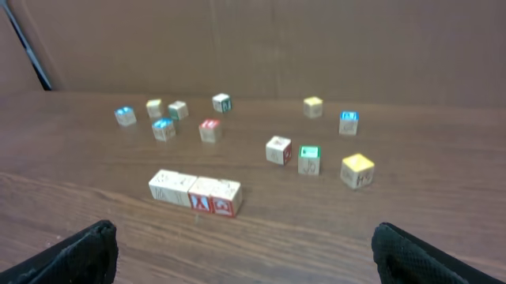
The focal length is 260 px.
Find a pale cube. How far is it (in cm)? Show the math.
Location: (278, 146)
Opposite edges: (278, 136), (278, 163)
Span in the image = 163 - 136 = 27 px
True span ≈ 4.2 cm
Depth = focal length * true span / span in the image = 260 * 4.2 / 27 = 40.4 cm
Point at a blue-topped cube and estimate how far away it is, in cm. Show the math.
Location: (164, 129)
Opposite edges: (153, 133), (174, 126)
Span in the image = sqrt((174 - 153)^2 + (133 - 126)^2) = 22 px
True span ≈ 4.0 cm
Depth = focal length * true span / span in the image = 260 * 4.0 / 22 = 47.3 cm
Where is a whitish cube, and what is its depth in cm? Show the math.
Location: (357, 166)
Opposite edges: (354, 189), (359, 153)
Span in the image = sqrt((359 - 354)^2 + (189 - 153)^2) = 36 px
True span ≈ 4.8 cm
Depth = focal length * true span / span in the image = 260 * 4.8 / 36 = 34.7 cm
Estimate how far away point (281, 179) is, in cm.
36.7
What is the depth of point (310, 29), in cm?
52.1
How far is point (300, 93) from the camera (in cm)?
60.2
